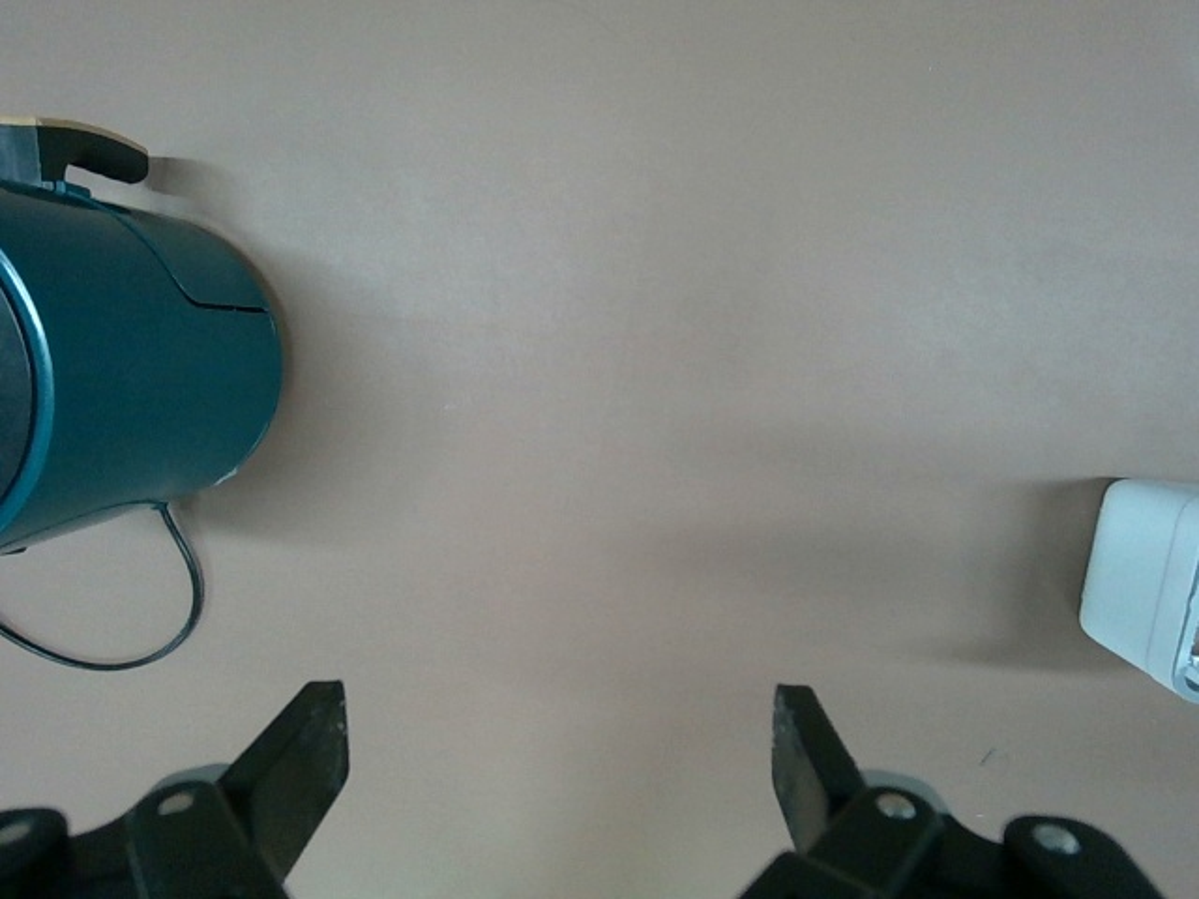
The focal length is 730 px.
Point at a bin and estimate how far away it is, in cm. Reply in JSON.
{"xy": [1147, 587], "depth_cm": 54.4}
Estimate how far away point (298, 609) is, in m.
0.637
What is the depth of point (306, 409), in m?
0.611
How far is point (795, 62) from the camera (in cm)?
56.5
